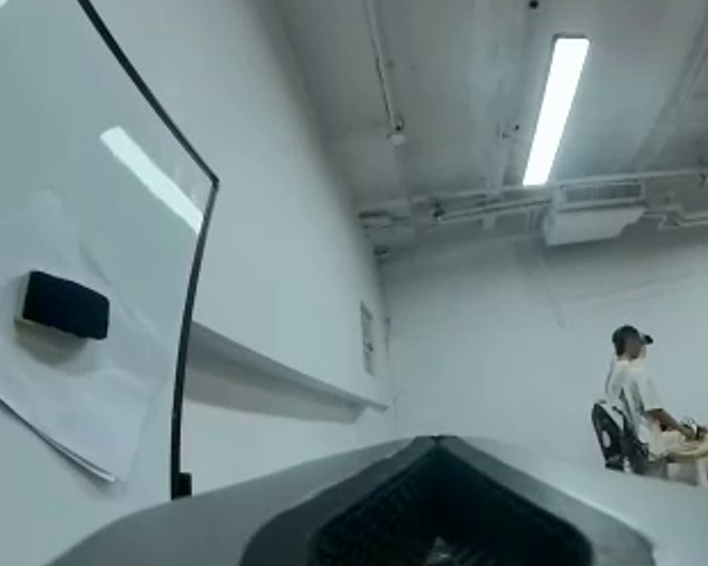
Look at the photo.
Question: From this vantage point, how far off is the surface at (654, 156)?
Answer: Maybe 238 centimeters.

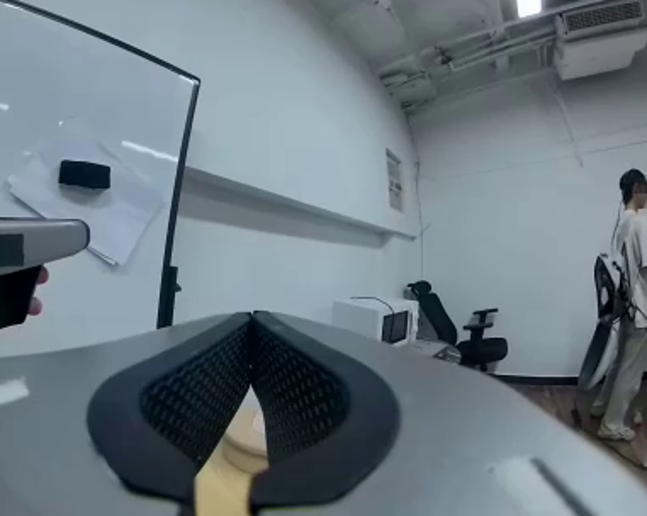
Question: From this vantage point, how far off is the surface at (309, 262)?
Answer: Maybe 155 centimeters.

